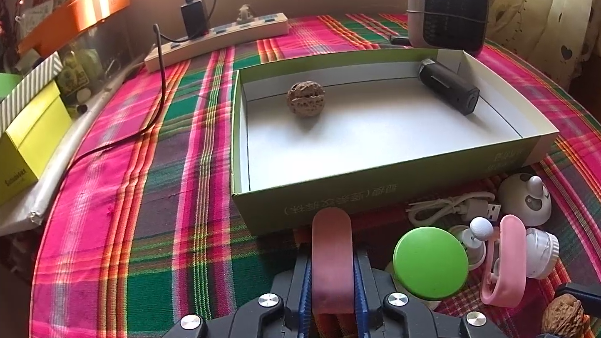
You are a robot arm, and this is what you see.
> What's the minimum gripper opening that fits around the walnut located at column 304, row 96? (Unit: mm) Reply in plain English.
That'd be about 29 millimeters.
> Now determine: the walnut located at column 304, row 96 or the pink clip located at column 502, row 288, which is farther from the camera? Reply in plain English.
That's the walnut.
